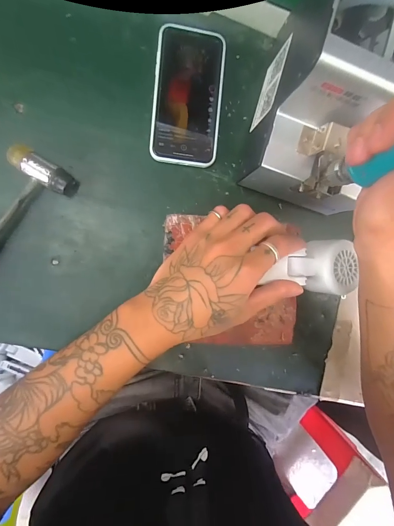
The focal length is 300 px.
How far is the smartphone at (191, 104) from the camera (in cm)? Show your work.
Opposite edges: (194, 28), (181, 165)
True size parallel to the image plane ≈ 15.4 cm
Size in the image = √((194 − 181)² + (165 − 28)²) = 138 px
Depth = focal length × true size / size in the image = 300 × 15.4 / 138 = 33.5 cm
